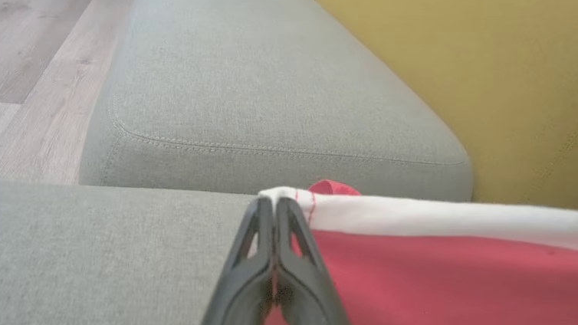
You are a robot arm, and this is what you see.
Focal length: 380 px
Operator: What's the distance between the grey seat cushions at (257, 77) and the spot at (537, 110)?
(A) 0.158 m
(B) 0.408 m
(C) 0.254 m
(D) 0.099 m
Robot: (B) 0.408 m
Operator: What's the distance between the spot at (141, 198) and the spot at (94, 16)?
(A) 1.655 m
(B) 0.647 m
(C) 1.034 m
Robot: (A) 1.655 m
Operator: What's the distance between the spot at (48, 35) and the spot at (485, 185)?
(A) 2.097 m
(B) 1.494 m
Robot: (B) 1.494 m
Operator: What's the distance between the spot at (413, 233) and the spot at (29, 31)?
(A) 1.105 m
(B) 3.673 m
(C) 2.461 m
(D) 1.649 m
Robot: (D) 1.649 m
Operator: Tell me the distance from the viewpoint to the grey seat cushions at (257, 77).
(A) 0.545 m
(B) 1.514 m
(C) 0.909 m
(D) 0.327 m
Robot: (A) 0.545 m
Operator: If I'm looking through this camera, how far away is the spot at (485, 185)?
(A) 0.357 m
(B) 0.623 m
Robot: (B) 0.623 m
